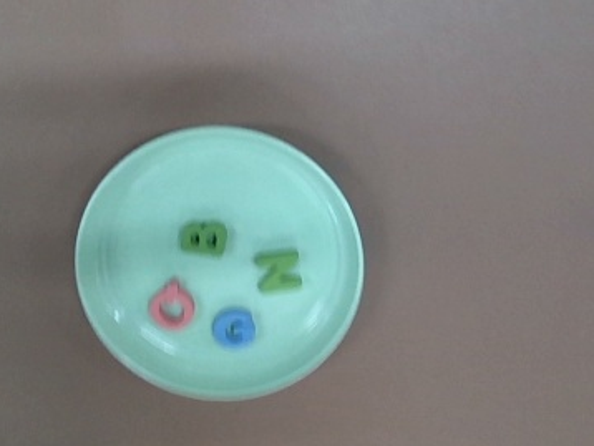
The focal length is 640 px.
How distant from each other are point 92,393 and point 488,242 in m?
0.324

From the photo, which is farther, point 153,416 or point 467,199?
point 153,416

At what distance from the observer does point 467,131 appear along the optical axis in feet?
1.470

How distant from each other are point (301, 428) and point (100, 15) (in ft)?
1.112

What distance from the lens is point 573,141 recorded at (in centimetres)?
45.1

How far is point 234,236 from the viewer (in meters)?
0.463

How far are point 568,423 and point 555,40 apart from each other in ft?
0.992

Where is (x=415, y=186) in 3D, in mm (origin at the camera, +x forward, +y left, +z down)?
(458, -85, -26)

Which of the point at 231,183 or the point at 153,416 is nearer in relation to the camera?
the point at 231,183

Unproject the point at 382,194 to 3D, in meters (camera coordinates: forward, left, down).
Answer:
(0.460, -0.061, -0.020)

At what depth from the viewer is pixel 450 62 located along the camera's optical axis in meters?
0.435

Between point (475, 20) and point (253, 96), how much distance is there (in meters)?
0.157

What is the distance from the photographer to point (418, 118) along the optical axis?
44.5 centimetres

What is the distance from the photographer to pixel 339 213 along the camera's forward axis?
0.445 metres

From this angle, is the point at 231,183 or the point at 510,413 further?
the point at 510,413

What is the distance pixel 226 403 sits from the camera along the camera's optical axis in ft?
1.649

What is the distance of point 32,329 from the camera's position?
1.579ft
